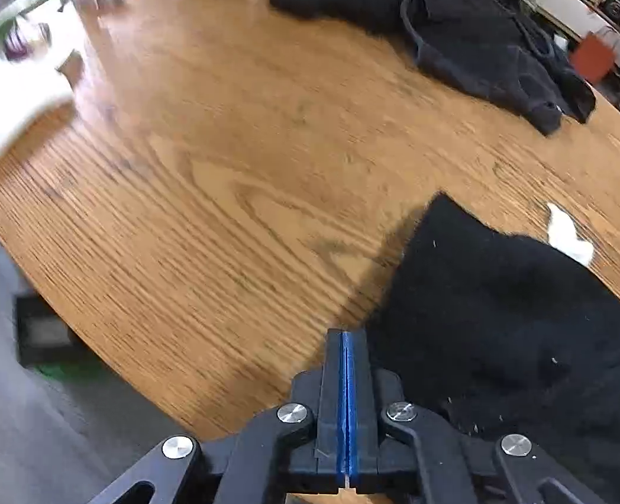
depth excess of pixel 271,71 over pixel 452,384: 4 in.
depth excess of pixel 445,258 over pixel 311,448: 5 in.
depth excess of pixel 319,194 over pixel 501,395: 2 in.
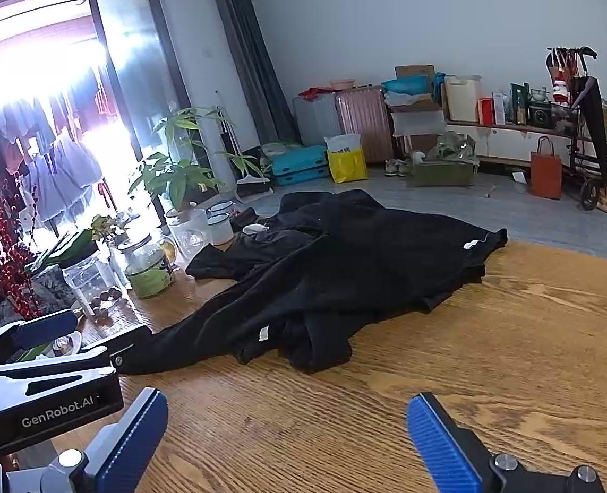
depth excess of pixel 516,145 over pixel 109,321: 47 in.
depth excess of pixel 210,433 over pixel 53,392: 8 in.
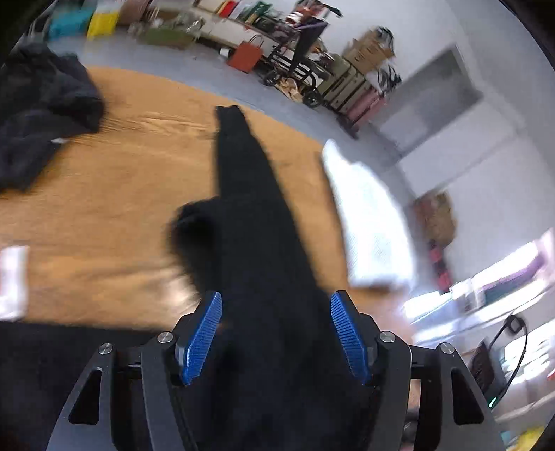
depth excess of pixel 384,92 over pixel 177,77: 42 in.
depth excess of pixel 194,233 over pixel 221,350: 2 in.
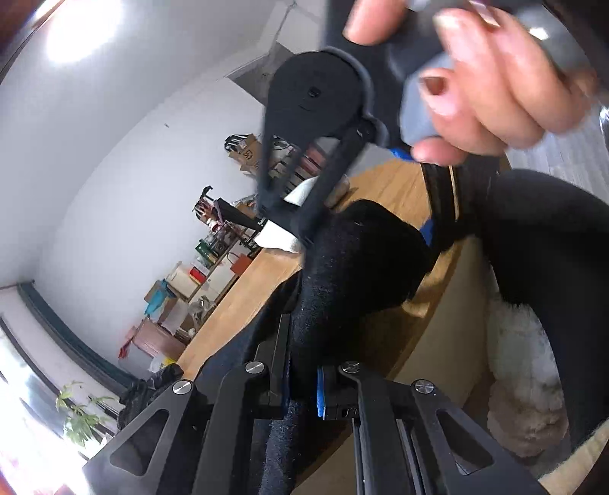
depth excess of pixel 226,149 over pixel 246,226: 21 in.
depth excess of pixel 250,191 over pixel 239,253: 21 in.
